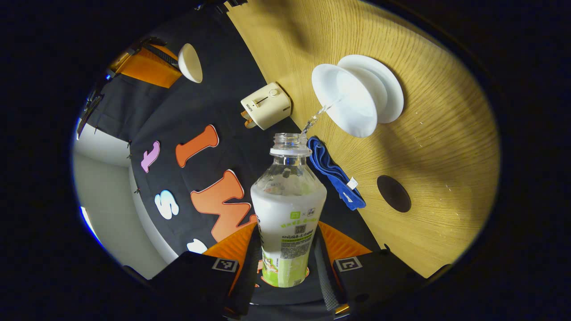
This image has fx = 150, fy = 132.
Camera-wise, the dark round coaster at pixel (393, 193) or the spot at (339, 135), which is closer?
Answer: dark round coaster at pixel (393, 193)
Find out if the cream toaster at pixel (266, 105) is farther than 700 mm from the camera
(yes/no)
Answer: no
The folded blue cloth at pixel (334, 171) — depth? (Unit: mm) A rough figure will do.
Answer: 427
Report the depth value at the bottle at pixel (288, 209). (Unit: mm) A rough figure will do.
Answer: 84
